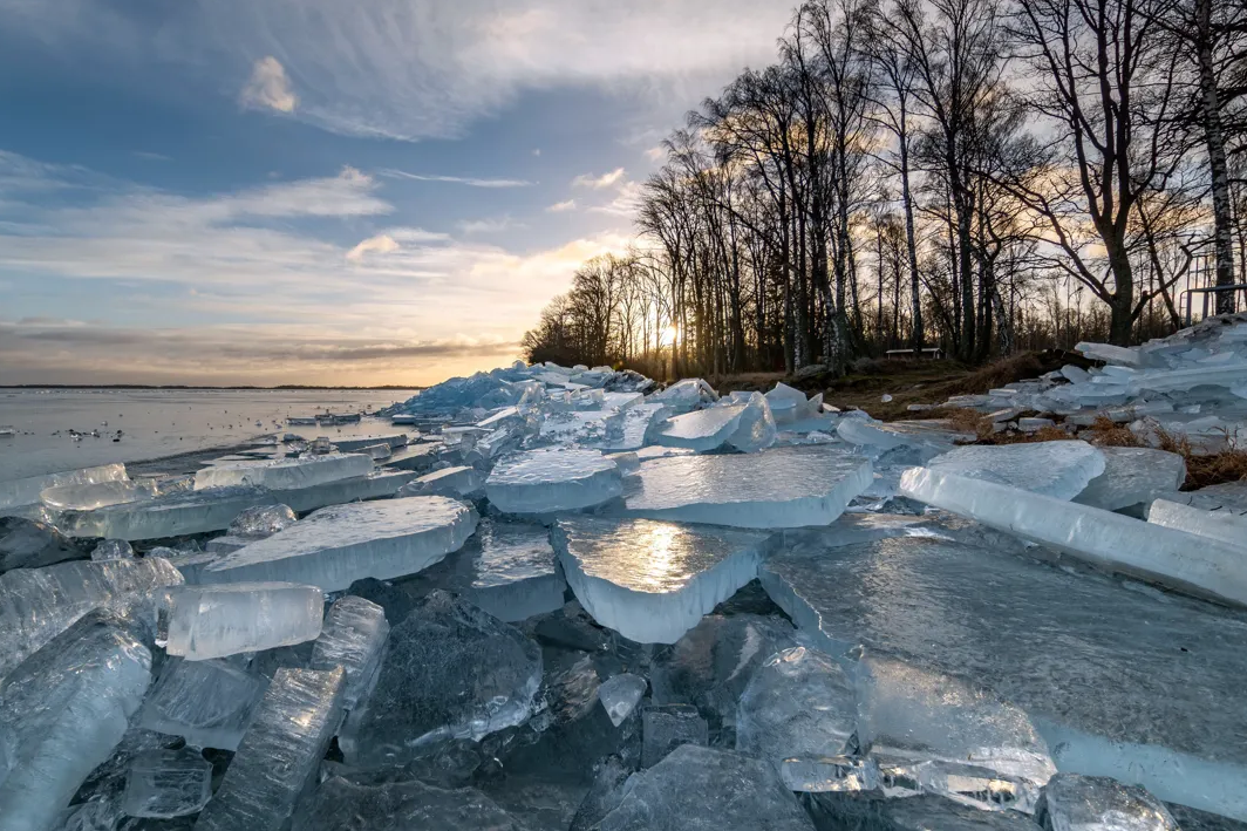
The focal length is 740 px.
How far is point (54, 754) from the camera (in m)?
1.239
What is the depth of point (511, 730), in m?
1.432
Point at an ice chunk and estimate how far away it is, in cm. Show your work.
Location: (355, 543)
Edge pixels: (203, 574), (477, 518)
Size in the image = sqrt((477 - 203)^2 + (574 - 518)^2) = 280 px
Real size: about 75.0 cm
Distance = focal length * real size / size in the image = 740 * 75.0 / 280 = 198.2 cm
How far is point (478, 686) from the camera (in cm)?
144.3
